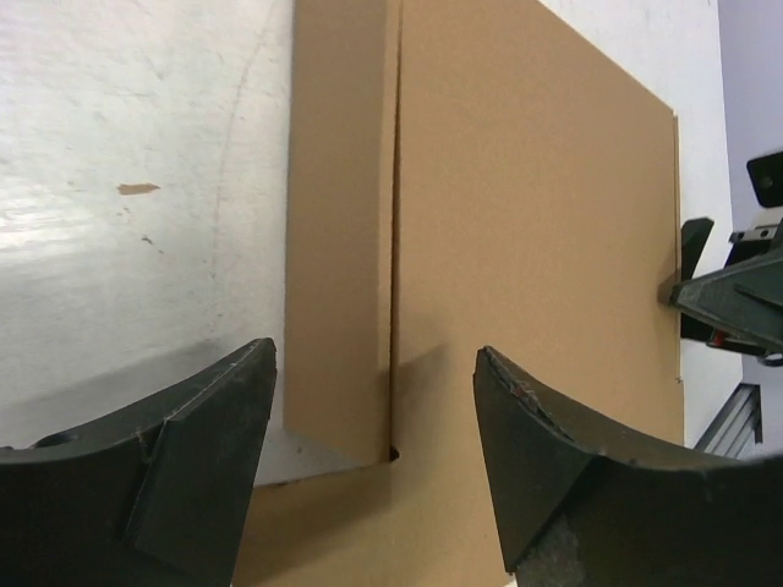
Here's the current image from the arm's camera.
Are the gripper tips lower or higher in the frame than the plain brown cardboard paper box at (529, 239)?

The gripper tips are lower in the frame.

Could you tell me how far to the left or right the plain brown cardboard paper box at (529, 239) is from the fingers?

Best guess: 63 mm right.

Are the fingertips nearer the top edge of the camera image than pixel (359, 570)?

Yes.

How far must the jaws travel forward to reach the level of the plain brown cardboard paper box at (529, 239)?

About 68 mm, forward only.

